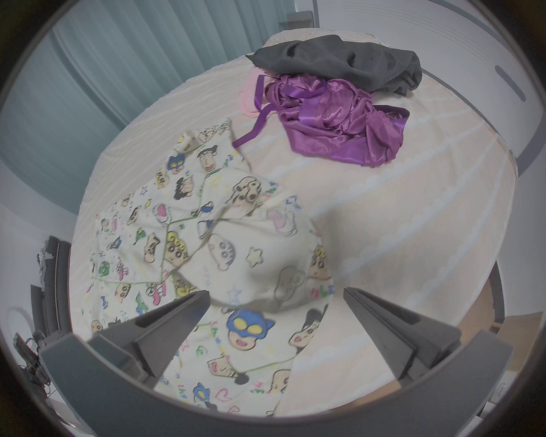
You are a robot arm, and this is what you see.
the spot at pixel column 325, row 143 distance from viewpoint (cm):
20.0
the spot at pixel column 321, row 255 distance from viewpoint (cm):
15.8
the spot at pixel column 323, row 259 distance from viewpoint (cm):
15.6
